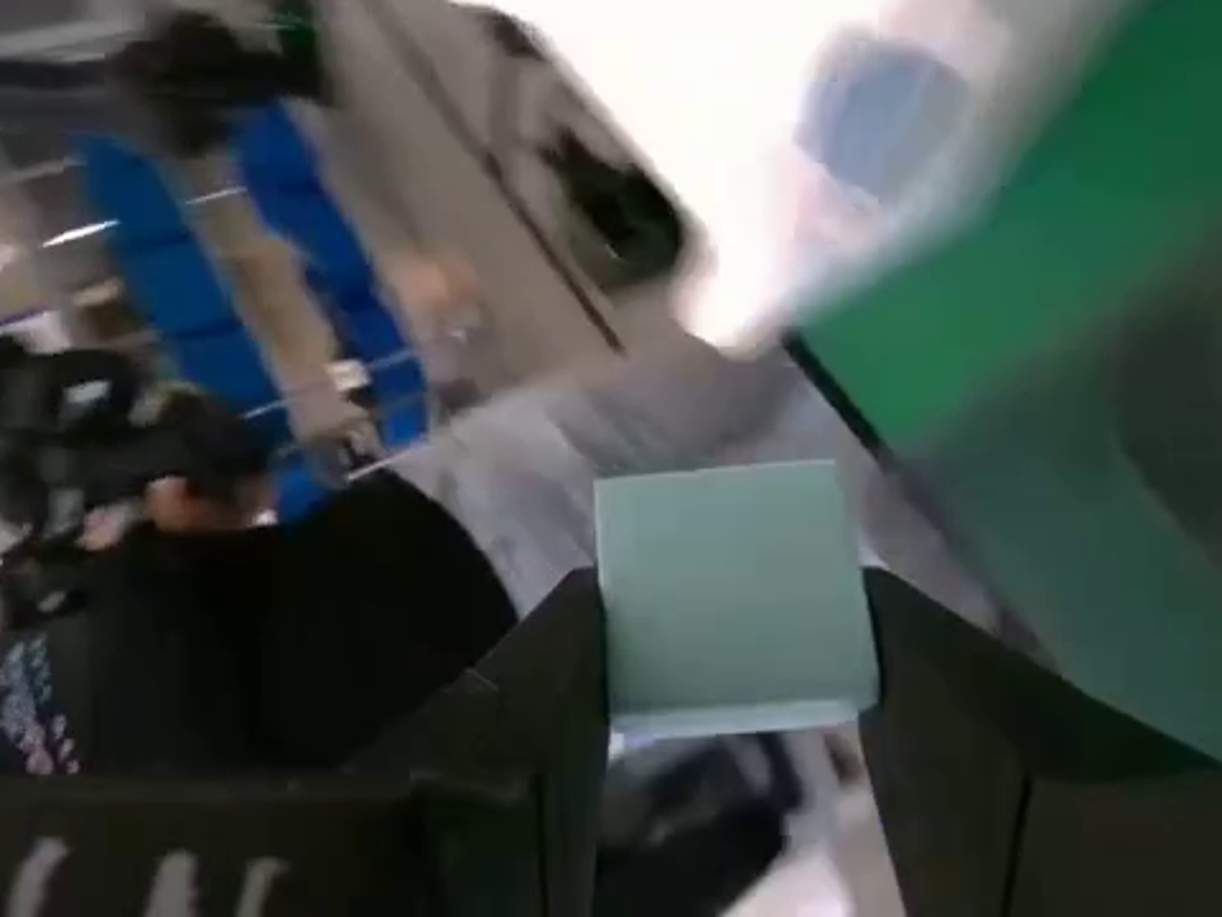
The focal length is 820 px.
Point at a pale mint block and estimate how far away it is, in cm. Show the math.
Position in the image: (739, 620)
Edges: (727, 470), (746, 729)
Apparent span = sqrt((746 - 727)^2 + (729 - 470)^2) = 260 px
Real span: about 3.1 cm
Depth = focal length * real span / apparent span = 820 * 3.1 / 260 = 9.8 cm
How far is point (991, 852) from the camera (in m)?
0.066
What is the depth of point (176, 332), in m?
2.299
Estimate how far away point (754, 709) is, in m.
0.089
